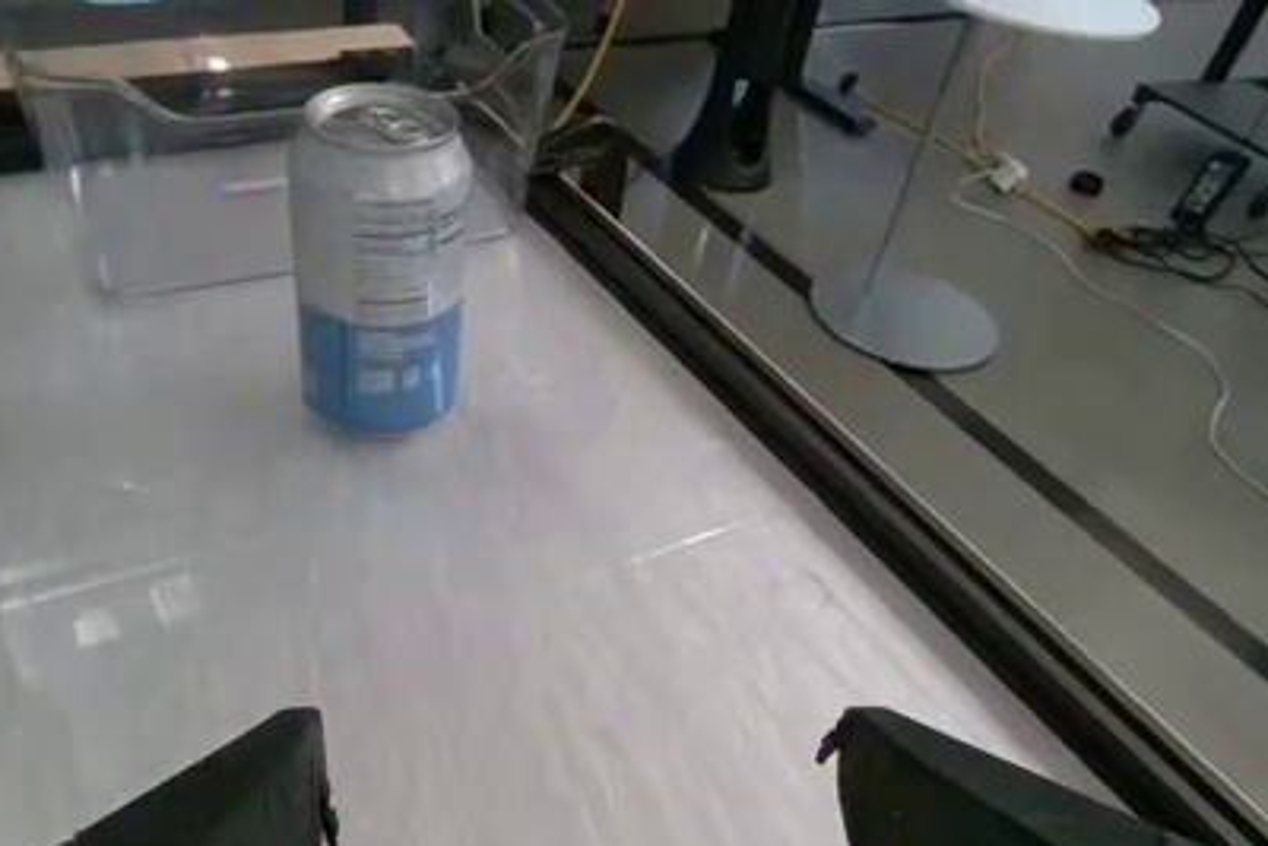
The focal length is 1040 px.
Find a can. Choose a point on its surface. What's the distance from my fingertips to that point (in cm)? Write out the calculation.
Where the fingertips would meet: at (595, 756), depth ≈ 10.9 cm
Can: at (375, 153), depth ≈ 34.7 cm
Forward = object depth - fingertip depth = 34.7 - 10.9 = 23.8 cm
Right of the fingertips ≈ -5.1 cm
Down from the fingertips ≈ -16.2 cm
Total distance = √(forward² + right² + down²) = √(23.8² + (-5.1)² + (-16.2)²) = 29.2 cm
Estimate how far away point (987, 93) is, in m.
3.40
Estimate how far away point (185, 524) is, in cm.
38.3
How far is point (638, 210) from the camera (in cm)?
259.6
